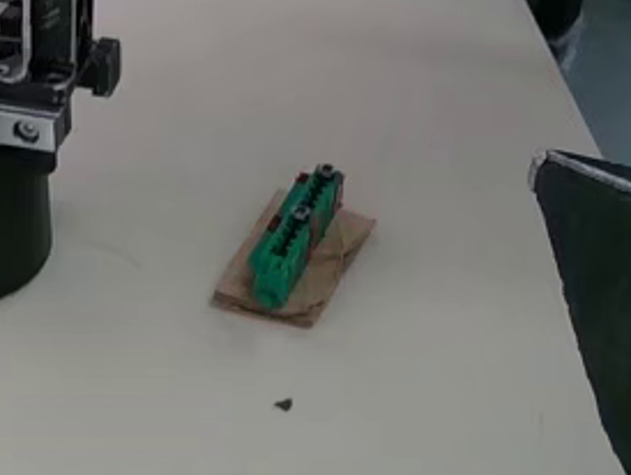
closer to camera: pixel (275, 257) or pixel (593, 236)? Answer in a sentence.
Pixel (593, 236) is the nearer one.
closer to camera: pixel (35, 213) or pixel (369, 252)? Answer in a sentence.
Pixel (35, 213) is the nearer one.
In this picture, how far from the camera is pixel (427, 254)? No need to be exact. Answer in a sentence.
The depth is 277mm.
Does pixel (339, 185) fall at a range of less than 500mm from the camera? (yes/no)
Yes
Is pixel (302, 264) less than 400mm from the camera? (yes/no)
Yes
